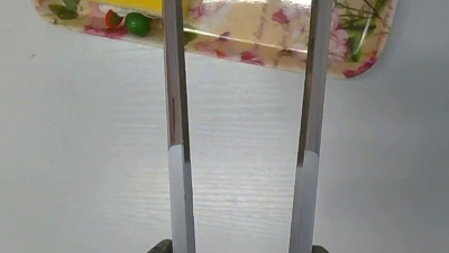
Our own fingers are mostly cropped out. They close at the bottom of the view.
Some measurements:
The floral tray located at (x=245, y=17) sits 16.0 centimeters from the gripper's fingertips.
